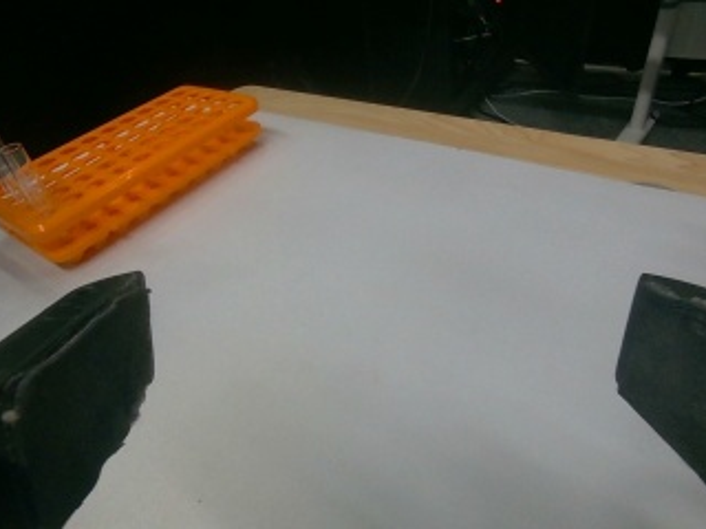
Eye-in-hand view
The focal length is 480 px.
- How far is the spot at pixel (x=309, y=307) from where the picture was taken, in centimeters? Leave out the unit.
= 30.9
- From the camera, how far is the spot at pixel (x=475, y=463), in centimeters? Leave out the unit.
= 22.0
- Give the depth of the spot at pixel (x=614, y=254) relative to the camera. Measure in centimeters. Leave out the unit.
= 31.0
